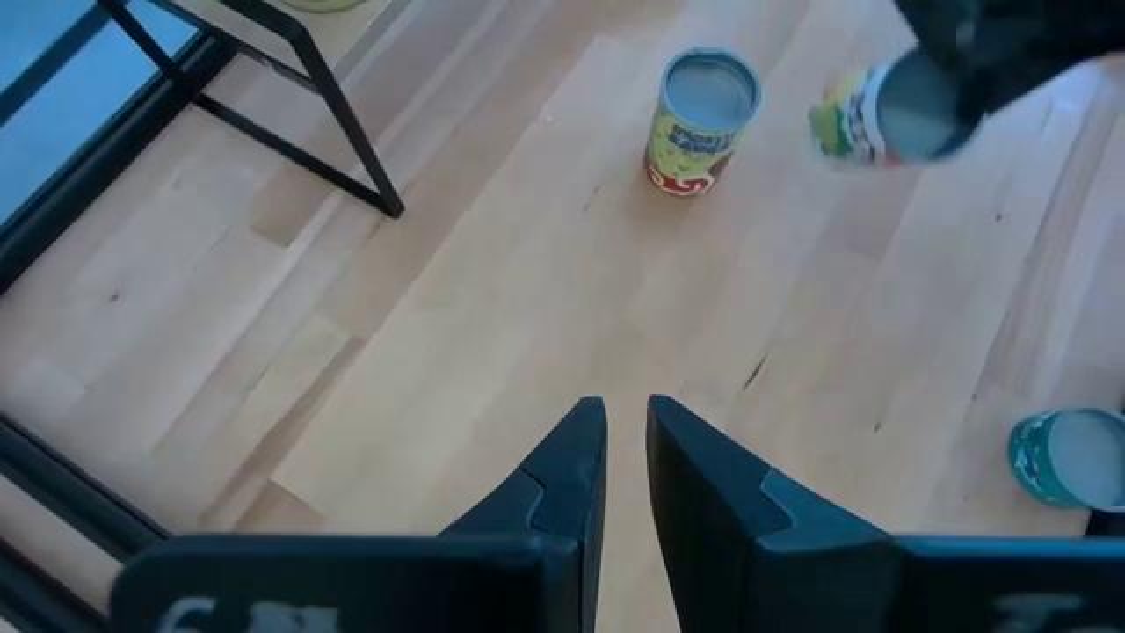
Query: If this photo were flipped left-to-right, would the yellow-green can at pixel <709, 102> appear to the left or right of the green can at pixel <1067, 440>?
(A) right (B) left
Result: (A)
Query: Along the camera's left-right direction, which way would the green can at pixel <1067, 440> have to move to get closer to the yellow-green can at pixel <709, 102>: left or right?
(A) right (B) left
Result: (B)
